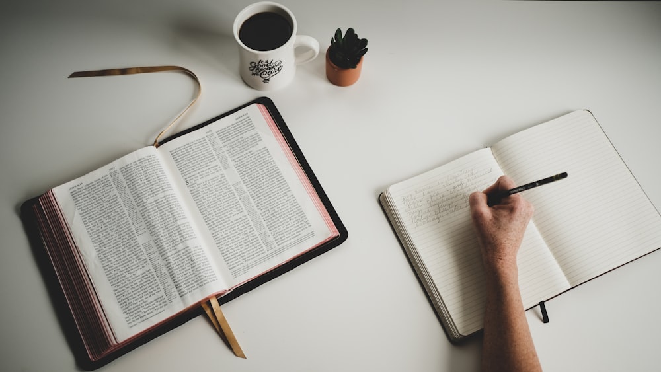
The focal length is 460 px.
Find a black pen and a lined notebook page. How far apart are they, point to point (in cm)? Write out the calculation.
Black pen: pixel (519, 189), depth ~ 56.1 cm
Lined notebook page: pixel (457, 238), depth ~ 59.0 cm
Difference in the image plane ~ 9.2 cm
Depth difference = 59.0 - 56.1 = 2.9 cm
Straight-line distance = sqrt(difference in the image plane**2 + depth difference**2) = sqrt(9.2**2 + 2.9**2) = 9.6 cm
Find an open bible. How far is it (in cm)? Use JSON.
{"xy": [184, 224], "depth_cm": 55.4}
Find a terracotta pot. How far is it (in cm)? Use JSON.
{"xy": [342, 73], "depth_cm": 63.1}
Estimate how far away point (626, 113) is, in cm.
68.7
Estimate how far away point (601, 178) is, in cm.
62.7
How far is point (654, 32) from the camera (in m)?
0.736
